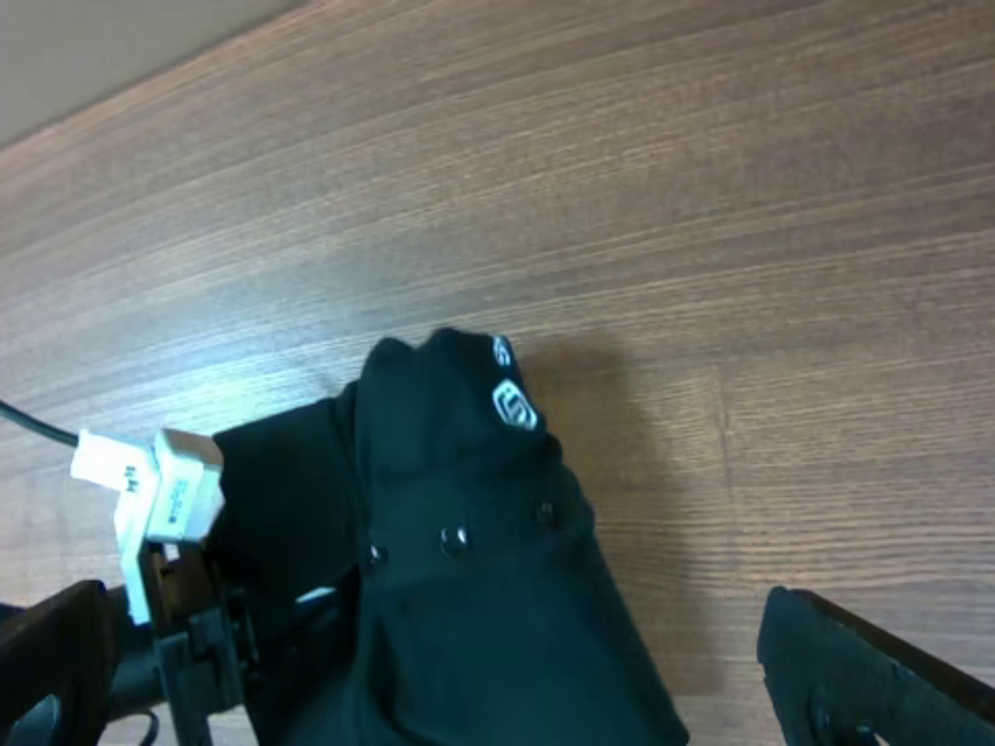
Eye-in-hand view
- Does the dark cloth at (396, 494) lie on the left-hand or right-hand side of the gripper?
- left
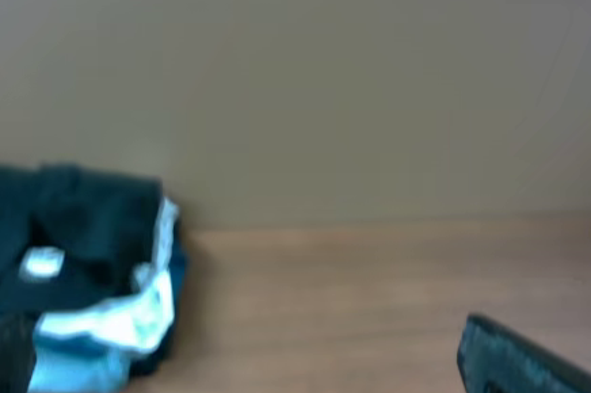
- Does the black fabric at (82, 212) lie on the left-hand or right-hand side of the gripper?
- left
